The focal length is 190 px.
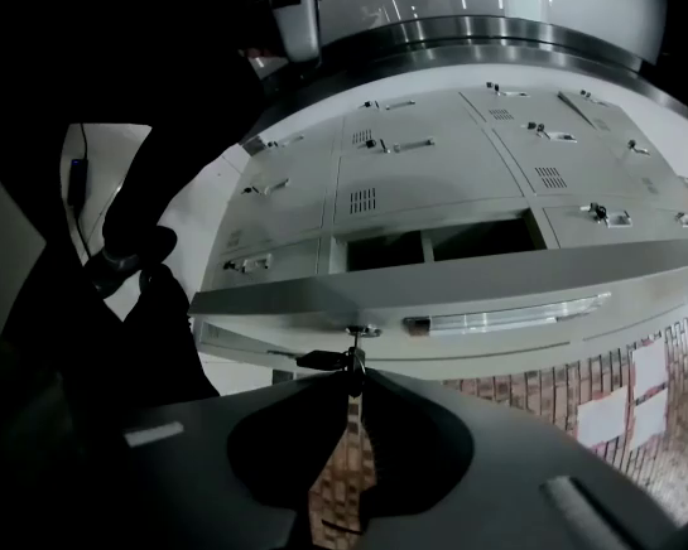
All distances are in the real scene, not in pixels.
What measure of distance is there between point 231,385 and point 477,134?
108.0 cm

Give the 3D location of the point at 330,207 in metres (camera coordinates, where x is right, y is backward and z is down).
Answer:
(-0.035, -0.452, -0.164)

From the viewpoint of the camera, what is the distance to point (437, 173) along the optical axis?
36.9cm

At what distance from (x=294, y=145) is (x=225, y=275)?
546 millimetres

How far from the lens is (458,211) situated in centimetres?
32.1

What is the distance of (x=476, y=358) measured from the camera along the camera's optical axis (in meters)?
0.231

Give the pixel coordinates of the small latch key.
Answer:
[350, 352]

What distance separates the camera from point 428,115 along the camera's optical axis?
0.456 metres

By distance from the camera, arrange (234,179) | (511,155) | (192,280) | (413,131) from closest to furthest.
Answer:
(511,155) < (413,131) < (192,280) < (234,179)

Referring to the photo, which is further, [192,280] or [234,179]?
[234,179]

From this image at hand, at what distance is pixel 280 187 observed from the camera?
580 mm

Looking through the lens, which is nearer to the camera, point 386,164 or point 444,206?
point 444,206

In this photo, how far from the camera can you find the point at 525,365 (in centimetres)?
19.4

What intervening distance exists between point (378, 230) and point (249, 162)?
2.621ft

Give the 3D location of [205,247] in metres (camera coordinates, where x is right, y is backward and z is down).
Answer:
(-0.501, -0.614, -0.102)

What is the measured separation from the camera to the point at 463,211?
316mm

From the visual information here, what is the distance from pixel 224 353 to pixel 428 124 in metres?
0.825

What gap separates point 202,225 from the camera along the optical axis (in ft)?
2.004
